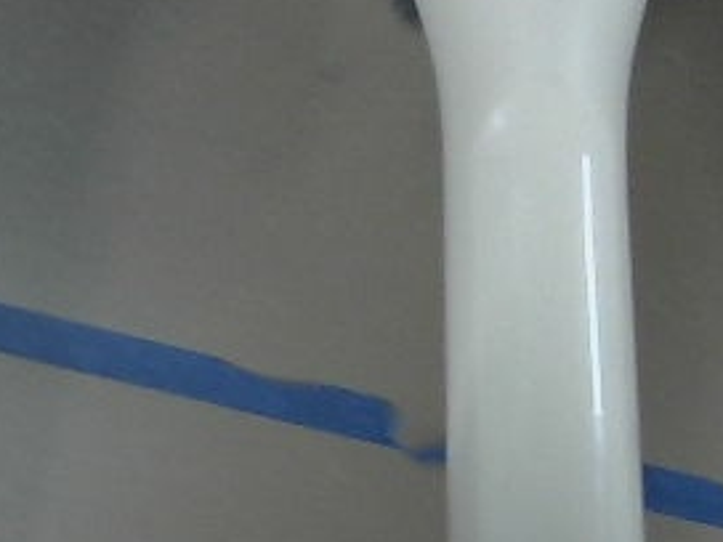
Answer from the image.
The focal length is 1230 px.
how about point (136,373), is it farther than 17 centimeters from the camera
Yes.
